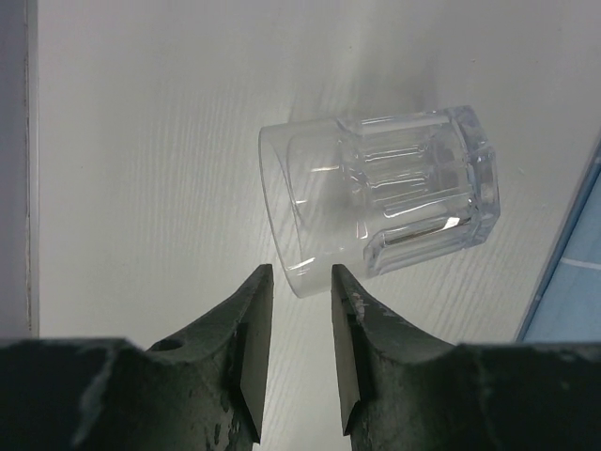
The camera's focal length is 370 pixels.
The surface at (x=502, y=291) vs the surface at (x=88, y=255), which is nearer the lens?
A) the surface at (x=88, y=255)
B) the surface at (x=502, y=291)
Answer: B)
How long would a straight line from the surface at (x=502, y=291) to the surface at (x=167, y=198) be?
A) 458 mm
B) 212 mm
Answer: B)
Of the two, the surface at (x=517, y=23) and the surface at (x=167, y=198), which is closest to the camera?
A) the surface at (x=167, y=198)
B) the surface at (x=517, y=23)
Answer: B)
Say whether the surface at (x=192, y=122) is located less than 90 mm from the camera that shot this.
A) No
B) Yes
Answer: A)
